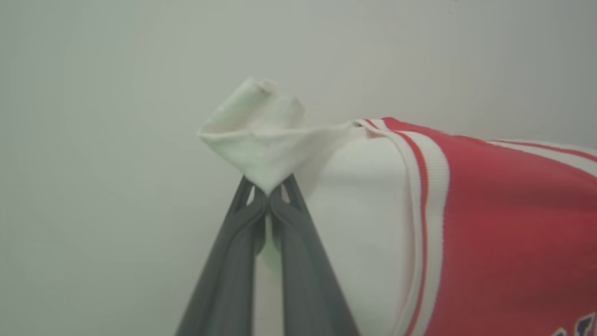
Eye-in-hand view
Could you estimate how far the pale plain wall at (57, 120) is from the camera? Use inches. From the lens, the pale plain wall at (57, 120) is about 10.6 inches away.
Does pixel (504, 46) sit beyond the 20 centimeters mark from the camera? yes
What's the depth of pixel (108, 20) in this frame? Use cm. The range from the camera to pixel (108, 20) is 25.1 centimeters.
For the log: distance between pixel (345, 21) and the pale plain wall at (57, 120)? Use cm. The segment joining pixel (345, 21) and the pale plain wall at (57, 120) has a length of 33.2 centimeters.
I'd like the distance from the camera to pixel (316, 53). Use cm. Measured from the camera, pixel (316, 53) is 32.2 centimeters away.
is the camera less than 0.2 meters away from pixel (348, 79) no
